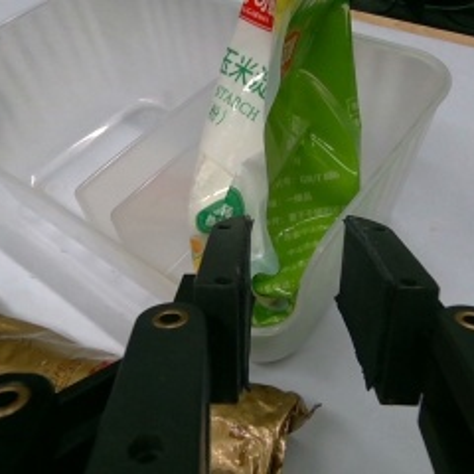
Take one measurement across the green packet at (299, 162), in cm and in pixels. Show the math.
Physical size ≈ 3.9 cm
Opposite edges: (266, 160), (359, 167)
Size in the image = √((359 - 266)² + (167 - 160)²) = 93 px
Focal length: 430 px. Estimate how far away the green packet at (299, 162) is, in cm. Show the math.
Depth = focal length × physical size / size in the image = 430 × 3.9 / 93 = 18.0 cm
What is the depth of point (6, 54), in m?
0.246
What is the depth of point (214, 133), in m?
0.178
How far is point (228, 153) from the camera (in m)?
0.171
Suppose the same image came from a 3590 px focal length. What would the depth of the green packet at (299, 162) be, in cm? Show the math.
Depth = focal length × physical size / size in the image = 3590 × 3.9 / 93 = 150.5 cm
